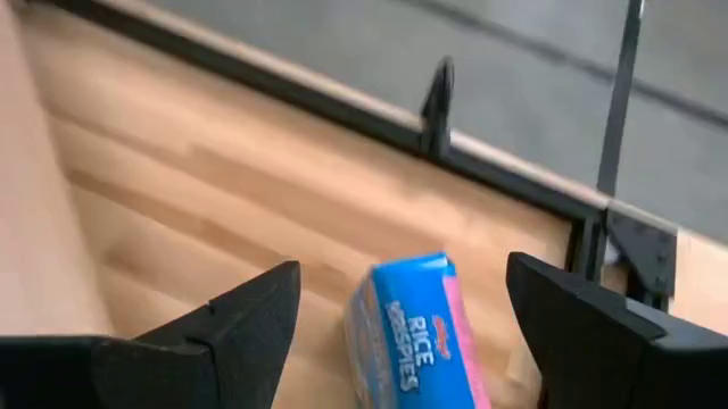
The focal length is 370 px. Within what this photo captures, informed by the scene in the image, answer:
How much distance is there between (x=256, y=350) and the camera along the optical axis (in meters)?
0.07

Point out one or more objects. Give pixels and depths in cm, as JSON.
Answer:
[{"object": "blue cereal box", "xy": [415, 335], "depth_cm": 14.7}]

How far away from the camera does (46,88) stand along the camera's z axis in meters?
0.30

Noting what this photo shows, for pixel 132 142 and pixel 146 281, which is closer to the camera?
pixel 146 281

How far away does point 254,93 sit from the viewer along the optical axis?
1.049ft

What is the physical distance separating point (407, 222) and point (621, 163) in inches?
52.64

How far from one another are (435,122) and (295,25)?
1254 millimetres

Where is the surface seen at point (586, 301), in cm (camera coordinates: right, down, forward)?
(4.3, 1.9, 7.2)

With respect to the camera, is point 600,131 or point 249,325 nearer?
point 249,325

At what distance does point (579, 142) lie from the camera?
4.327 feet

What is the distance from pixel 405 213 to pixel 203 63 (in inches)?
8.65

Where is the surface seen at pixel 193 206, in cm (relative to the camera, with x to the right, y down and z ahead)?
(-13.3, 0.1, 27.8)

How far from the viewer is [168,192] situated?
27.9 cm

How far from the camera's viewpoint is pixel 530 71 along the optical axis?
141.8cm

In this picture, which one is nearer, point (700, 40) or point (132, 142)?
point (132, 142)

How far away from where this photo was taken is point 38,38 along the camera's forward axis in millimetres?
313

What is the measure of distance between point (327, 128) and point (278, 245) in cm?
10.9

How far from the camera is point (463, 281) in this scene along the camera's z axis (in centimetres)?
28.3
